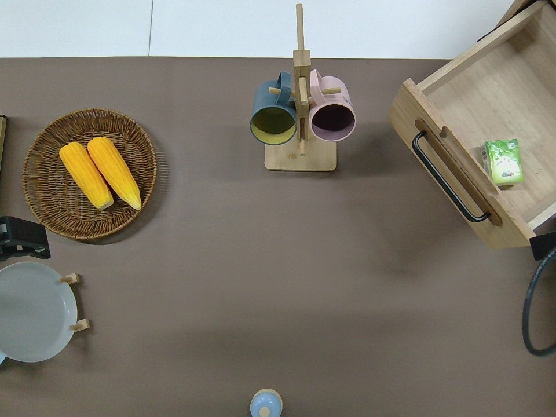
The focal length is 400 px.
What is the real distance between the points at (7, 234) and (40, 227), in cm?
5.2
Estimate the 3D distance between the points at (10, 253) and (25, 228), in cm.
3.7
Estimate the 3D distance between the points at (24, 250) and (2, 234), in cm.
5.1
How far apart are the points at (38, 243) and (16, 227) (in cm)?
3.2
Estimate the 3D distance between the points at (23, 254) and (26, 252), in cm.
0.5
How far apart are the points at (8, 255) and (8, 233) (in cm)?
4.6
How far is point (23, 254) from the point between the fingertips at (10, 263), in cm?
6.7
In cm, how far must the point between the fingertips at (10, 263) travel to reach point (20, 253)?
6.8
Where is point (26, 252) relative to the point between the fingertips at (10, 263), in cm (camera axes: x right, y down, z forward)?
5.3, -1.8, -4.4
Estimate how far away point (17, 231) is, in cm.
43.2
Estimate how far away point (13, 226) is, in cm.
43.0
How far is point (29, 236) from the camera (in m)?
0.45
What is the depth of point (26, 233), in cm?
44.5
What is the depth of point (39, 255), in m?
0.50
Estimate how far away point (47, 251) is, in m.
0.50
